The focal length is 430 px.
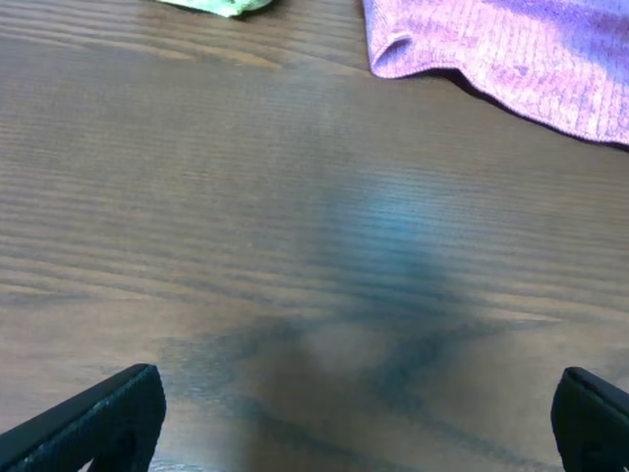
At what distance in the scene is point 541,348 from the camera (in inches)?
8.56

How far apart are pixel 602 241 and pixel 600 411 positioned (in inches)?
8.62

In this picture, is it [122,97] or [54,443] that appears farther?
[122,97]

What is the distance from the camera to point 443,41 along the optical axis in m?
0.32

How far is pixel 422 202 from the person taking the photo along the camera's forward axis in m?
0.26

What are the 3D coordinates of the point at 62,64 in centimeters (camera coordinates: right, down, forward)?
(-17.4, -11.9, 31.0)

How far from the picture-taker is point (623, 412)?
6.7 cm

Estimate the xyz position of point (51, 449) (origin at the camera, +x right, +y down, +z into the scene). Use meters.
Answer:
(-0.039, 0.032, 0.066)

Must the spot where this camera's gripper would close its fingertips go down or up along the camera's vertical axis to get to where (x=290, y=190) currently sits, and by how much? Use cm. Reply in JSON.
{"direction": "up", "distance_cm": 6.1}

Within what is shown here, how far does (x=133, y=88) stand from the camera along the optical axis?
0.988ft

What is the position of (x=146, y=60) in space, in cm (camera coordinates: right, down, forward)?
(-11.9, -12.5, 31.4)

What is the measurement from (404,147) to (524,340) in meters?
0.14

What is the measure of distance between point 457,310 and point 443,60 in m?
0.19

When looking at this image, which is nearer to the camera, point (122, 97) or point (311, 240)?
point (311, 240)

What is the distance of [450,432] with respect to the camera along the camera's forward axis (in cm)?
19.8

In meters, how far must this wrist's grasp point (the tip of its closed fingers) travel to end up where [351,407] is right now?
0.12

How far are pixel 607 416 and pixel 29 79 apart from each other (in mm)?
363

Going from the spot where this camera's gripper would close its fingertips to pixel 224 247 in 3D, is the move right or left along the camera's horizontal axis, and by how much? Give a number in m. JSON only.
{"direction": "left", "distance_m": 0.058}

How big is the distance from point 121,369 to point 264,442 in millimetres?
78

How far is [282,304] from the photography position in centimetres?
22.8

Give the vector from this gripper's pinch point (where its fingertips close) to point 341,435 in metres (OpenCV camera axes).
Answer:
(0.005, 0.060, 0.103)

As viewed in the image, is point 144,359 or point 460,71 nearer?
point 144,359

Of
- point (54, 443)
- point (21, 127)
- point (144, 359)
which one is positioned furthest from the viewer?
point (21, 127)

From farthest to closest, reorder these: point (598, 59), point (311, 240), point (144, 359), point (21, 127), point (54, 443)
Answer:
point (598, 59), point (21, 127), point (311, 240), point (144, 359), point (54, 443)

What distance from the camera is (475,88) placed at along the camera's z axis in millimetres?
310

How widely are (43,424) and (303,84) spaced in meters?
0.28

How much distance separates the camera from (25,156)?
0.893ft
